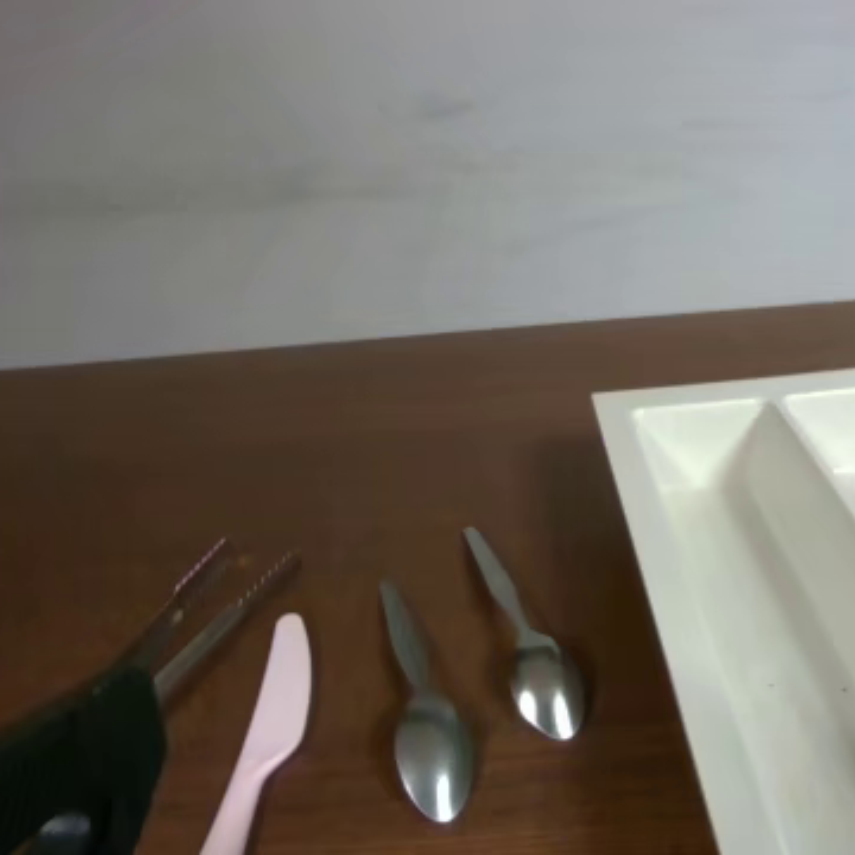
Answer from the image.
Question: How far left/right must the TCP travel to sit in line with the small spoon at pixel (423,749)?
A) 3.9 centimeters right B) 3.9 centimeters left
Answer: B

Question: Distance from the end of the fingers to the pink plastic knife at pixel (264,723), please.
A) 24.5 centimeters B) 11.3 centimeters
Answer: A

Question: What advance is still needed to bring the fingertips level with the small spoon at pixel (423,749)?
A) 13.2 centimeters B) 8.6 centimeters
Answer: A

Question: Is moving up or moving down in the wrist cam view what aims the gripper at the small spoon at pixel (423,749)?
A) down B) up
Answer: A

